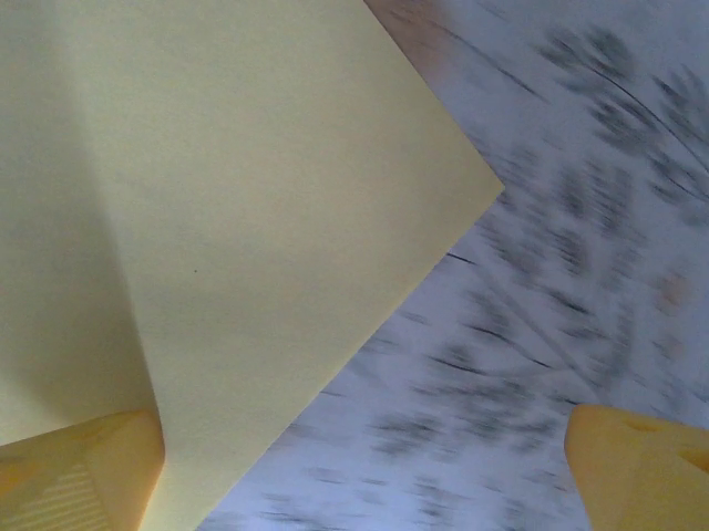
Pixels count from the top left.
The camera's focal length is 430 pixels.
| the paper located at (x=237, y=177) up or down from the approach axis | up |
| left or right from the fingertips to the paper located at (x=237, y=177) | left |
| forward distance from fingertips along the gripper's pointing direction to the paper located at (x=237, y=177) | 2 centimetres |
